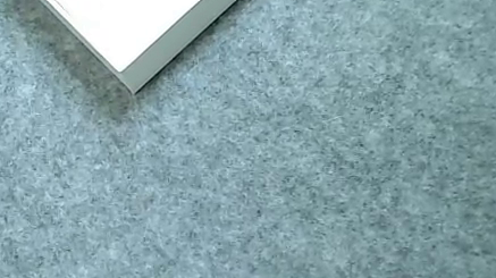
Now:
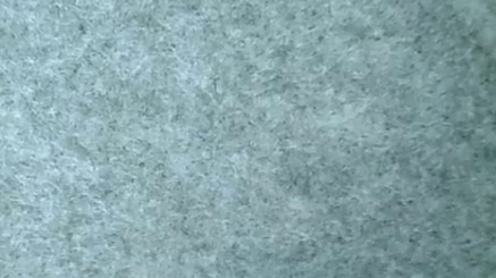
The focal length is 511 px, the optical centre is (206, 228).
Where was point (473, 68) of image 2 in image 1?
out of view
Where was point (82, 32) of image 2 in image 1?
[258, 215]
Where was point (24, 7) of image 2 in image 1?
[220, 192]
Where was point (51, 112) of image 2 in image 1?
[227, 266]
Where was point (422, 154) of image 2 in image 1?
out of view
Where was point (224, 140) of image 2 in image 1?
out of view
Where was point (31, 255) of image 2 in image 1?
out of view
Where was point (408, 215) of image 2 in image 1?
out of view
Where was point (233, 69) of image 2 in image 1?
[365, 258]
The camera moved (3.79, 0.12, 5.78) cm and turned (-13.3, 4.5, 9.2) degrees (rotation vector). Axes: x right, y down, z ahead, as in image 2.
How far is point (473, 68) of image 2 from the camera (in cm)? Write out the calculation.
In image 1: out of view, so can't triangulate
Estimated depth ≈ 14.7 cm
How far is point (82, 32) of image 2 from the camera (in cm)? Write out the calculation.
In image 1: (258, 215)
Lens distortion: small
Corrected for the turn = (258, 215) rotated by (13.3, -4.5, -9.2) degrees = (206, 89)
Parallax in x = 206 − 82 = 124 px
Pixels from centre = 206 − 206 = 0 px
Depth = (focal length × move right − pixels from centre × move ahead) / parallax = (511 × 3.79 − 0 × 5.78) / 124 = (1936.69 − 0) / 124 = 1936.69 / 124 = 15.6 cm
